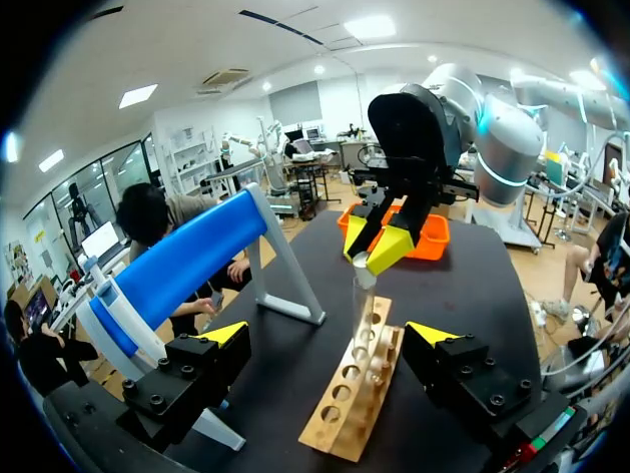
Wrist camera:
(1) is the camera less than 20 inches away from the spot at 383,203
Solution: Yes.
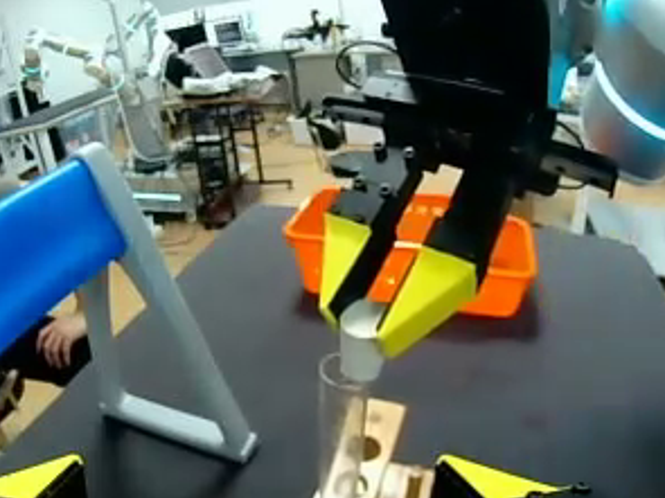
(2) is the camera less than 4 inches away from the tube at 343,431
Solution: No.
